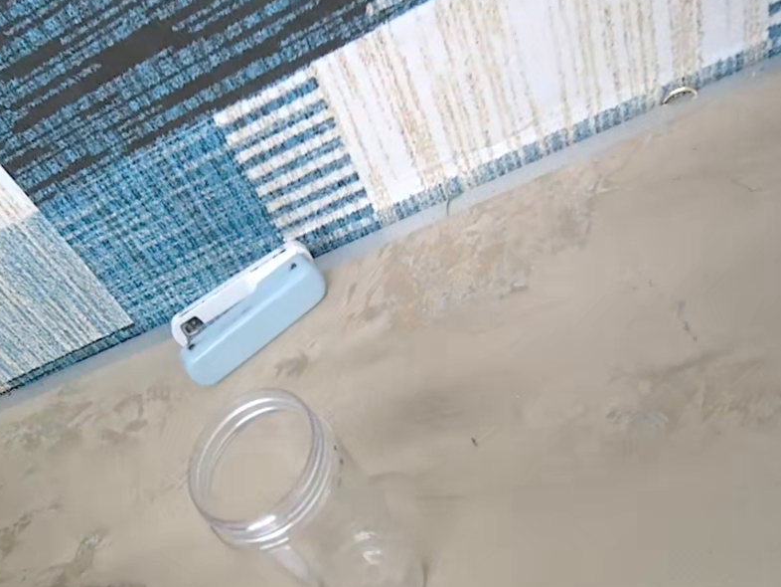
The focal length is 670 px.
Q: Which of the jar @ <275, 447> or the stapler @ <242, 314> would a ball rolled straight from the camera at constant speed take longer to hit, if aimed at each in turn?
A: the stapler
Q: Which way should the gripper drift, left or right, to bump into the stapler @ <242, 314>?
A: left
Q: With only the camera's flash as light, would the jar @ <275, 447> receive less flash light than the stapler @ <242, 314>?
A: no
Q: With y measured downward from the top of the image, whose center has the lower y number, the stapler @ <242, 314> or the jar @ <275, 447>?
A: the stapler
Q: If the photo is trimmed a little at a time from the top, which of the jar @ <275, 447> or the stapler @ <242, 314> gets cut off first?
A: the stapler
